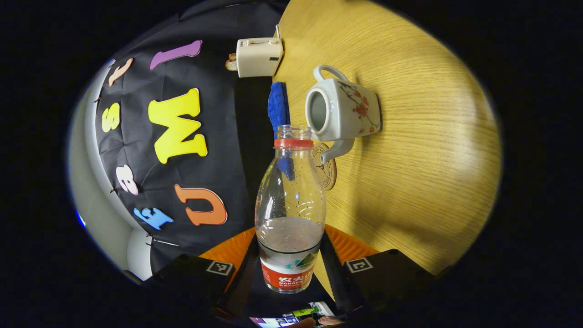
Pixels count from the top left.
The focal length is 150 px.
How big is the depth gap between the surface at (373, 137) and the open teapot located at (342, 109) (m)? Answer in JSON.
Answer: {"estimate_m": 0.051}
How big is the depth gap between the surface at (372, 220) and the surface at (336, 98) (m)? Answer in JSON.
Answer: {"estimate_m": 0.069}
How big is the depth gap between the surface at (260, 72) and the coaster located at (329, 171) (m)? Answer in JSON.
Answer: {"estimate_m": 0.150}
